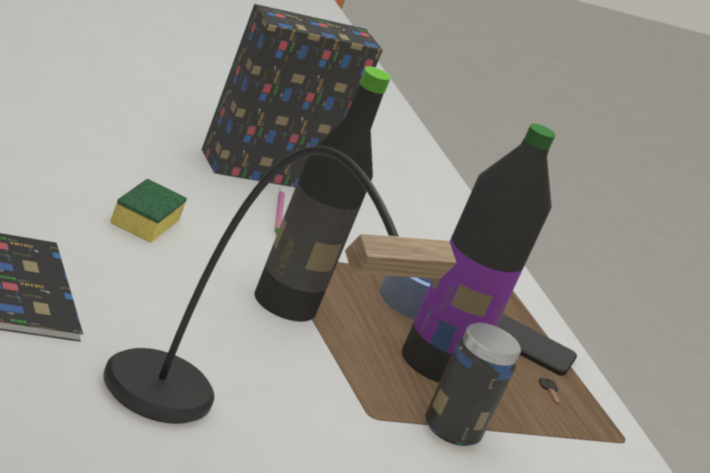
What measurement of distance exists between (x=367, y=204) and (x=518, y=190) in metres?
0.49

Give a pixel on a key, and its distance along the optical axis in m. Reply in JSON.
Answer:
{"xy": [549, 387], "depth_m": 2.049}

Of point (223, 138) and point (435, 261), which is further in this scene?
point (223, 138)

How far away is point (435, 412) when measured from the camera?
6.083 ft

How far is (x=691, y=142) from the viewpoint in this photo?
615.1cm

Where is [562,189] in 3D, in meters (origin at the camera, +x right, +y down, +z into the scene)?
(0.631, -0.143, 5.277)

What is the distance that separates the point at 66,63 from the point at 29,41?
0.216 feet

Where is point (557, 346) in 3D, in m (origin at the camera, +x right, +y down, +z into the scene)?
(0.250, 0.136, 2.141)

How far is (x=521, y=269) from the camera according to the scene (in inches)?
75.88

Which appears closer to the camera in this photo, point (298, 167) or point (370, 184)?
point (370, 184)

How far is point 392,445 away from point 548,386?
1.004 feet

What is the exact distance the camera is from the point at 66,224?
197.9 centimetres

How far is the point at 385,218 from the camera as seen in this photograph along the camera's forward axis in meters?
1.43

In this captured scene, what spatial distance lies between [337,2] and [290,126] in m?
1.33

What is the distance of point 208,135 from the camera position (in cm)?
227.8

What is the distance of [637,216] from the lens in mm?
5312

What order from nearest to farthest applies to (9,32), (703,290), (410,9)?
1. (9,32)
2. (703,290)
3. (410,9)

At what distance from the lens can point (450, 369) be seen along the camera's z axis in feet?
6.03

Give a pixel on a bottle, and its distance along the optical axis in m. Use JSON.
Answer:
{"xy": [484, 253], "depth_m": 1.898}
